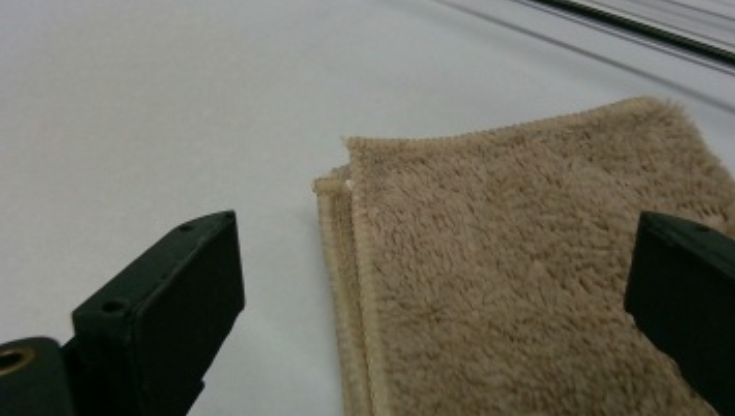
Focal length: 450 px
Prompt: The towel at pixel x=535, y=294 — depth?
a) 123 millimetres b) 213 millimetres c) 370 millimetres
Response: a) 123 millimetres

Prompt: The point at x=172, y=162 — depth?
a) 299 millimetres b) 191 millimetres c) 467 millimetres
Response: b) 191 millimetres

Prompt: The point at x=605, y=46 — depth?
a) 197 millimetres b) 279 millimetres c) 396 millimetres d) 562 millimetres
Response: a) 197 millimetres

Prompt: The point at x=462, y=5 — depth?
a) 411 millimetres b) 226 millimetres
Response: b) 226 millimetres

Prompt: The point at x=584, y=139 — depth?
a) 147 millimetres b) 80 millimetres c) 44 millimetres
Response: a) 147 millimetres

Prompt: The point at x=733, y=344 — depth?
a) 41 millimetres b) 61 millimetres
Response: b) 61 millimetres

